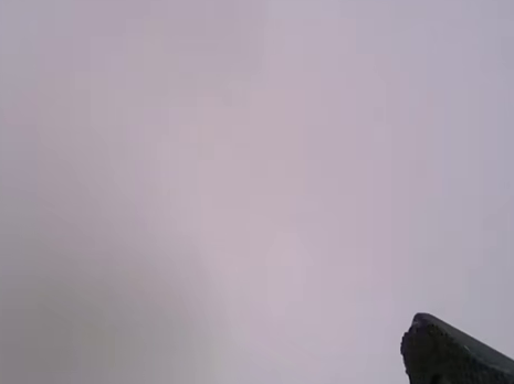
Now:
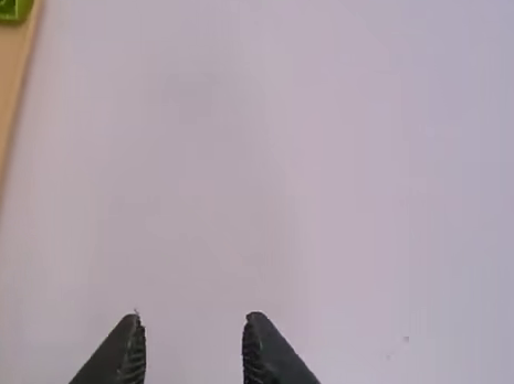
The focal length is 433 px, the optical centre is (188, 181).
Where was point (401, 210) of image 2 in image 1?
[230, 266]
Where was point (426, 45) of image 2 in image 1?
[292, 42]
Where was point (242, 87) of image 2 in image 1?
[77, 116]
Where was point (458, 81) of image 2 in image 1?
[316, 94]
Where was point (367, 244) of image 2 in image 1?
[191, 308]
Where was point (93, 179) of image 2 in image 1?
out of view
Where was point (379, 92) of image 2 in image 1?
[230, 114]
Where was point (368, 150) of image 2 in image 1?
[207, 196]
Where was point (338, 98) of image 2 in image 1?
[184, 127]
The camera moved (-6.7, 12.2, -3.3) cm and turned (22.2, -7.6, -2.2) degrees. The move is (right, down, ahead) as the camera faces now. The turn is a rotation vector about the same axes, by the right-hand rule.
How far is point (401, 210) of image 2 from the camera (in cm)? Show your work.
In image 1: (230, 266)
Lens distortion: small
With the camera's turn undone = (230, 266) rotated by (-22.2, 7.6, 2.2) degrees = (295, 474)
Parallax in y = 474 − 210 = 264 px
Pixels from centre = 474 − 181 = 293 px
Depth = (focal length × move down − pixels from centre × move ahead) / parallax = (433 × 12.2 − 293 × (-3.3)) / 264 = (5282.6 − (-966.9)) / 264 = 6249.5 / 264 = 23.7 cm
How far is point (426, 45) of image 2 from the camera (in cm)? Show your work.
In image 1: (292, 42)
Lens distortion: small
With the camera's turn undone = (292, 42) rotated by (-22.2, 7.6, 2.2) degrees = (352, 218)
Parallax in y = 218 − 45 = 173 px
Pixels from centre = 218 − 181 = 37 px
Depth = (focal length × move down − pixels from centre × move ahead) / parallax = (433 × 12.2 − 37 × (-3.3)) / 173 = (5282.6 − (-122.1)) / 173 = 5404.7 / 173 = 31.2 cm
